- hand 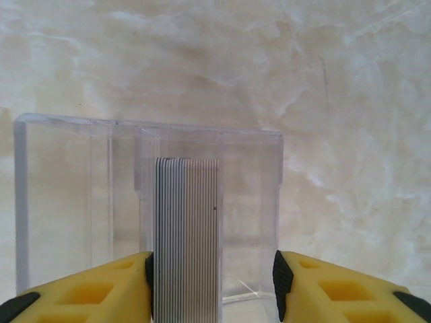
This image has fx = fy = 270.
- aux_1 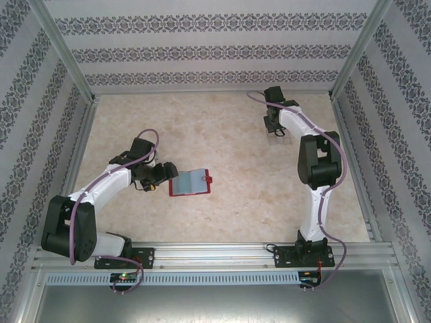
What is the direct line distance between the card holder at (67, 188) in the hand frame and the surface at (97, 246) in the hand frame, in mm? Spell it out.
thirty-four millimetres
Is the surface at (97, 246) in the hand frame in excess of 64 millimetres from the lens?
yes
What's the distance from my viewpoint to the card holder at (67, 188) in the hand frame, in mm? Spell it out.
one hundred thirty-five millimetres
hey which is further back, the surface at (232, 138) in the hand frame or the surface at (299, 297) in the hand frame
the surface at (232, 138) in the hand frame
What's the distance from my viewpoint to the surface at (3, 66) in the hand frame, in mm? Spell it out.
one hundred twenty-four millimetres
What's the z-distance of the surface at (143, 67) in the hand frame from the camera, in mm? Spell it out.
one hundred forty-six millimetres
